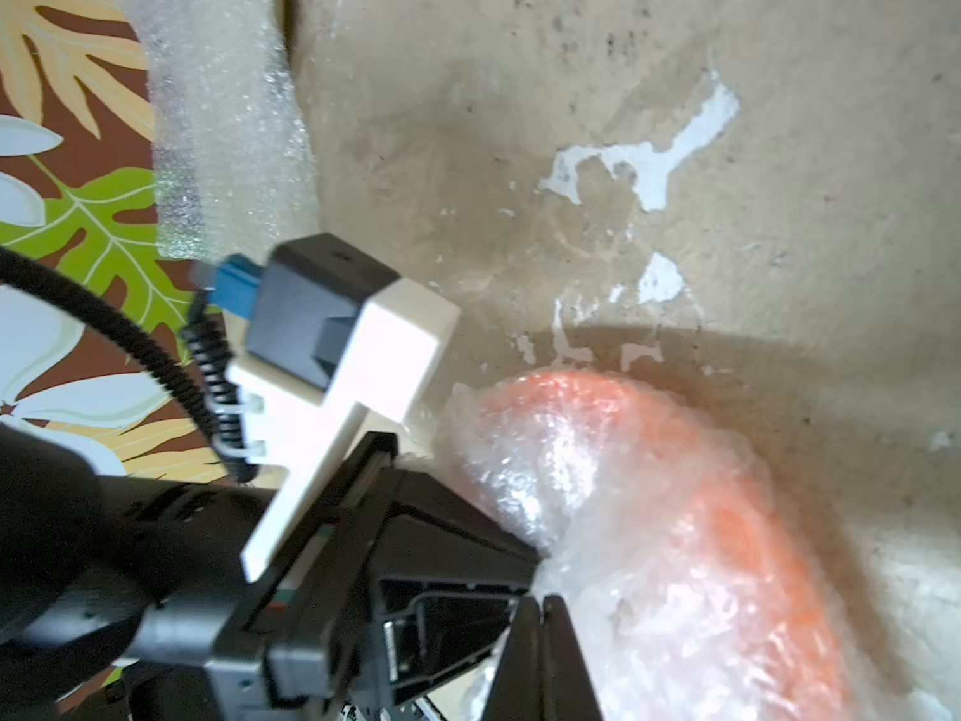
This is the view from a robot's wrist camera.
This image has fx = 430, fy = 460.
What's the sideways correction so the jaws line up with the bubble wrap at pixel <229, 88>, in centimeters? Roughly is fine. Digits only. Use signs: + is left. 22
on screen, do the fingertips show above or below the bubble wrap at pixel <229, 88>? below
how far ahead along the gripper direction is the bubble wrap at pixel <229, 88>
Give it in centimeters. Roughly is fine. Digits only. 29
